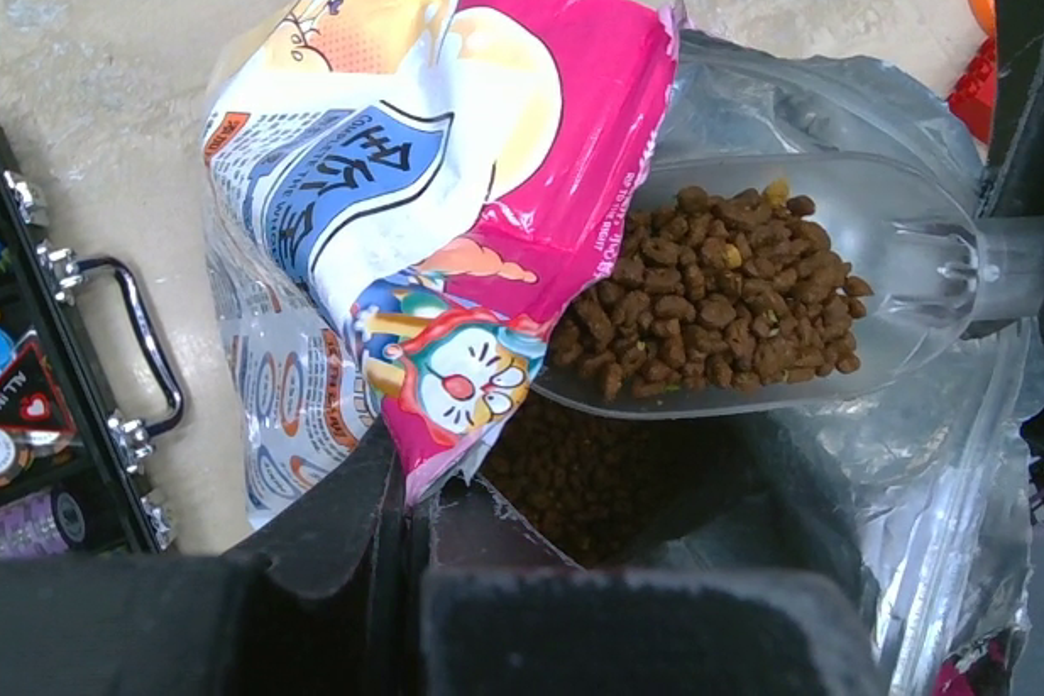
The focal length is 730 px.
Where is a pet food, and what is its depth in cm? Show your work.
Pixel: (725, 307)
Edges: (703, 189), (715, 385)
Span in pixels = √((715 - 703)² + (385 - 189)²) = 196 px
True span ≈ 4.8 cm
Depth = focal length × true span / span in pixels = 730 × 4.8 / 196 = 17.9 cm
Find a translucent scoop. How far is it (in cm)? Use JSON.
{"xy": [953, 268], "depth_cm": 17.1}
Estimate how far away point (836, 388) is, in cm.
17.9
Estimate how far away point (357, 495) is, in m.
0.095
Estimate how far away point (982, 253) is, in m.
0.170
